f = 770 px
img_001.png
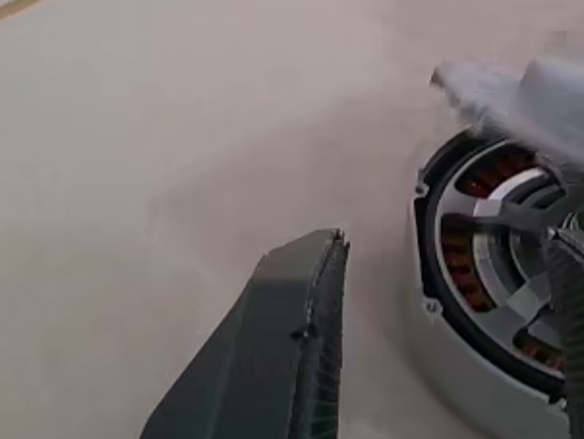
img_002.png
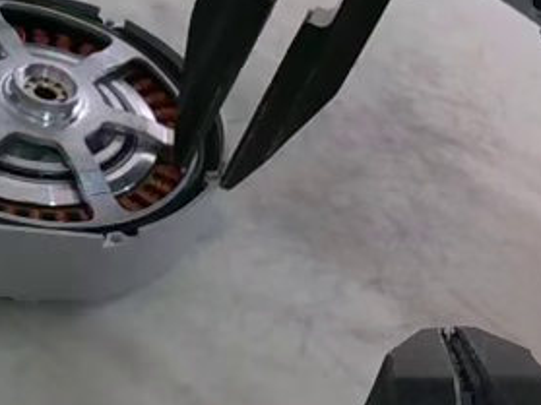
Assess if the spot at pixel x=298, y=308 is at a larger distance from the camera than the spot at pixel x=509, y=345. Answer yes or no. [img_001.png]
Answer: no
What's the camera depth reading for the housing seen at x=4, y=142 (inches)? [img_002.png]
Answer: 7.8
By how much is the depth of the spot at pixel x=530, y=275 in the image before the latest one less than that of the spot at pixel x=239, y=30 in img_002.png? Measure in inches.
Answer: 1.7
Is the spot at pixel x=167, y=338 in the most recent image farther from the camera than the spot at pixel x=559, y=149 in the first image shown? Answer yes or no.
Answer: yes
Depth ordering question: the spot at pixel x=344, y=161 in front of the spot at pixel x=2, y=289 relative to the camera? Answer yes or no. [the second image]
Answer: no
